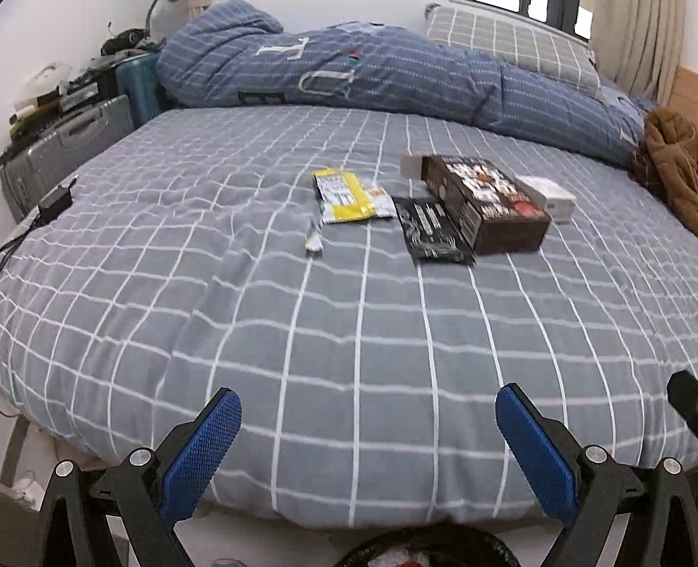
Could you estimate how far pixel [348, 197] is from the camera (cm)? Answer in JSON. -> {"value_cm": 34}
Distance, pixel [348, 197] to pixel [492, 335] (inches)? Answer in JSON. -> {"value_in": 8}
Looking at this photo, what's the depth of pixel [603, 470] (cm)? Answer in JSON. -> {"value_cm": 5}
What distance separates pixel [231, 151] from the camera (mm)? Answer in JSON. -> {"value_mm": 508}
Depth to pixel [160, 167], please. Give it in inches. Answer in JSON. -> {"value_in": 18}
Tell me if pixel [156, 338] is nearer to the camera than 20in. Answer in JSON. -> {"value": true}
